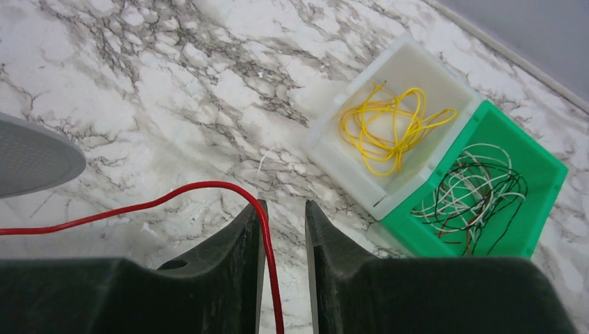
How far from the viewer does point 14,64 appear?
32.5cm

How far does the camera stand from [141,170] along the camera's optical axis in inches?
12.39

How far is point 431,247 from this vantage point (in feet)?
1.00

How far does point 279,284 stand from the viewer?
305 millimetres

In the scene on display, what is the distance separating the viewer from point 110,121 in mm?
325

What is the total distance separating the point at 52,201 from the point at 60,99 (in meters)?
0.11

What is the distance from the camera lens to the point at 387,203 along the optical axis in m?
0.31

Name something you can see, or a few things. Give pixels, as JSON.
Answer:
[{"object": "red wire", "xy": [173, 193]}]

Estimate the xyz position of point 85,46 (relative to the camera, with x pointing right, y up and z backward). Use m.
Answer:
(-0.247, 0.143, -0.349)

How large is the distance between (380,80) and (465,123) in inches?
4.22

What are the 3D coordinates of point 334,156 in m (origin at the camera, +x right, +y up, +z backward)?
(0.040, 0.013, -0.318)

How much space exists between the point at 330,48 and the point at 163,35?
220mm

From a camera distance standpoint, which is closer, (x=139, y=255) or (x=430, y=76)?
(x=139, y=255)

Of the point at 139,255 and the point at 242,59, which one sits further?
the point at 242,59

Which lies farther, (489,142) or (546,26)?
(546,26)

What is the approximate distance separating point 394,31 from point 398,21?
0.080ft

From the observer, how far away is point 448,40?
1.573ft

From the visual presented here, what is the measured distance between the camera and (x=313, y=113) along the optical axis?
0.38m
